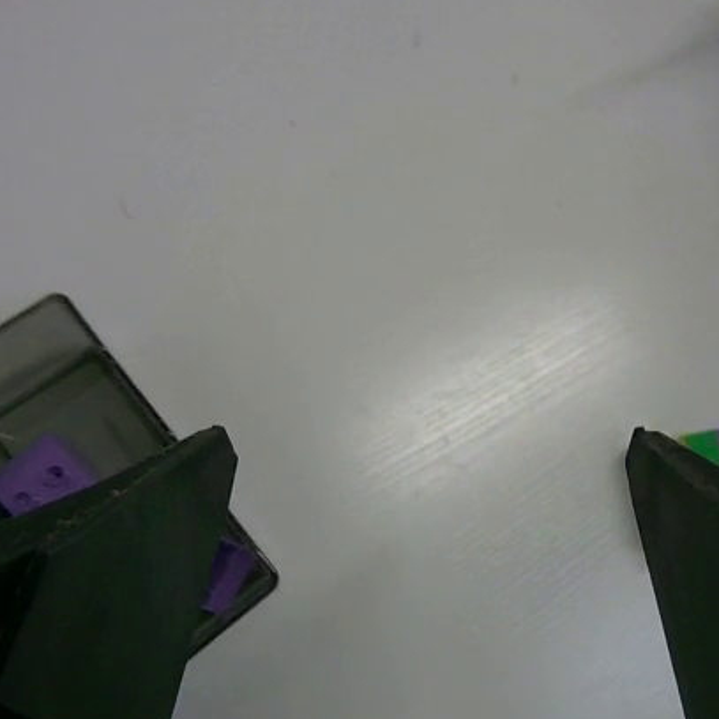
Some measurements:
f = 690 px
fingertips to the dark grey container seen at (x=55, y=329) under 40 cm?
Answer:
yes
